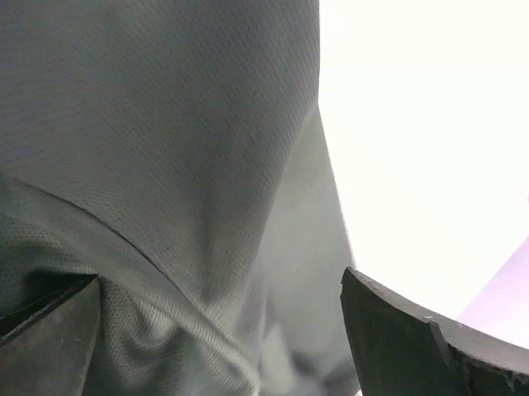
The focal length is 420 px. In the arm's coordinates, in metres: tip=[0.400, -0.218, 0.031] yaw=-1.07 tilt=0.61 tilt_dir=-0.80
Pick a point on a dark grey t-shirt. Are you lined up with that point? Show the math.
Dark grey t-shirt: pixel (66, 132)
Where the gripper would land if lowered straight down: (204, 262)
Offset right in the image ~ -0.032 m
Offset up in the image ~ 0.056 m
Image right, in the arm's axes = (cos(yaw), sin(yaw)) = (cos(-1.07), sin(-1.07)) = (0.480, -0.877)
Image up, in the arm's axes = (-sin(yaw), cos(yaw)) = (0.877, 0.480)
Move = offset right * image right + offset up * image up = -0.032 * (0.480, -0.877) + 0.056 * (0.877, 0.480) = (0.034, 0.055) m
New position = tip + move = (0.400, -0.218) + (0.034, 0.055) = (0.434, -0.163) m
Length of the move = sqrt(0.034**2 + 0.055**2) = 0.065 m
Lined up (within 0.02 m)? 0.065 >= 0.02, so no
